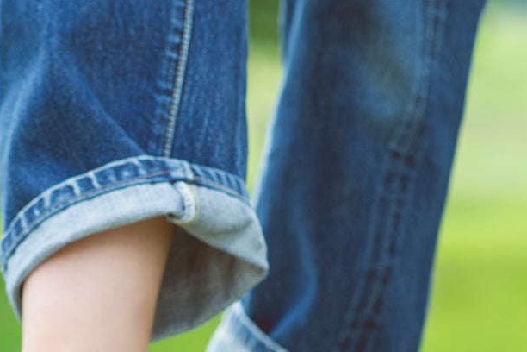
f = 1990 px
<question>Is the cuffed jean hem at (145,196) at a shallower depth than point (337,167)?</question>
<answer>Yes.</answer>
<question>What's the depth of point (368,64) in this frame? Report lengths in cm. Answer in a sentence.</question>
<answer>Point (368,64) appears at a camera distance of 122.6 cm.</answer>
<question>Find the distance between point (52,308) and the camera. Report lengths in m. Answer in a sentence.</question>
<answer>The camera is separated from point (52,308) by 1.075 m.</answer>
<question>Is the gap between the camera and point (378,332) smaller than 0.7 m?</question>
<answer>No.</answer>
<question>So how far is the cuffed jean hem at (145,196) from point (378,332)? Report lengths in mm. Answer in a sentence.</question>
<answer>The direct distance between the cuffed jean hem at (145,196) and point (378,332) works out to 255 mm.</answer>
